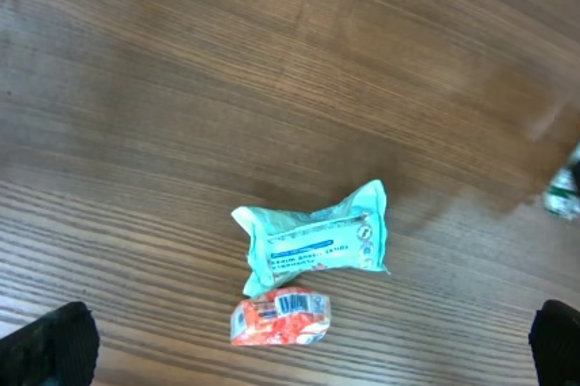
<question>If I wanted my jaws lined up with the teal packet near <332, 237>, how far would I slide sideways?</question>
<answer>Right 1 centimeter</answer>
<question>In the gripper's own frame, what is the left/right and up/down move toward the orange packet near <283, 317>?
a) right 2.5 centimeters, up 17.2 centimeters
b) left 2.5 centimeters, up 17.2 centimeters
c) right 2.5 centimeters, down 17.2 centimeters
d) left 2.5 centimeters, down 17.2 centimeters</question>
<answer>d</answer>
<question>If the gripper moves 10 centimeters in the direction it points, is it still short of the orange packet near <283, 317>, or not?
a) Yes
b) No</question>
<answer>a</answer>
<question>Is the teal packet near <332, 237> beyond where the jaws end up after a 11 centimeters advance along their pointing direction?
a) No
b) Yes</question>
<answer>b</answer>
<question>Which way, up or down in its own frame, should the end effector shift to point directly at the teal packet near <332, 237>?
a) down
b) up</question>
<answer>a</answer>
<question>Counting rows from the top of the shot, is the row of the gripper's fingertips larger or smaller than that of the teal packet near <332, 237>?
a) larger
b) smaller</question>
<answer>a</answer>
